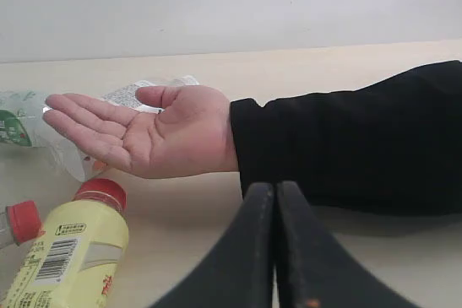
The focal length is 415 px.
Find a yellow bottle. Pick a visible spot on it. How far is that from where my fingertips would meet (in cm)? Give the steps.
Where the fingertips would meet: pixel (274, 214), depth ~ 12.0 cm
Yellow bottle: pixel (59, 249), depth ~ 27.3 cm
Ahead = object depth - fingertip depth = 27.3 - 12.0 = 15.3 cm
Right of the fingertips ~ -13.8 cm
Down from the fingertips ~ 6.5 cm
Distance = sqrt(ahead**2 + right**2 + down**2) = sqrt(15.3**2 + (-13.8)**2 + 6.5**2) = 21.6 cm
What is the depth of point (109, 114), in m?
0.340
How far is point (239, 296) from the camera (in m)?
0.066
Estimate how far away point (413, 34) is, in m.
0.712
